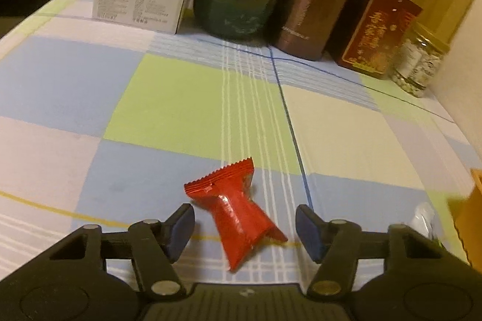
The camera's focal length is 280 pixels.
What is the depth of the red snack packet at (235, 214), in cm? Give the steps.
Real span ≈ 5.5 cm
Opposite edges: (216, 170), (251, 249)
Span in the image = √((251 - 216)² + (249 - 170)²) = 86 px
Distance from the camera = focal length · real span / span in the image = 280 · 5.5 / 86 = 17.9 cm
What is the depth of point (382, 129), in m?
0.348
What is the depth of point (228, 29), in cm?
37.4
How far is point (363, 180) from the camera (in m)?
0.263
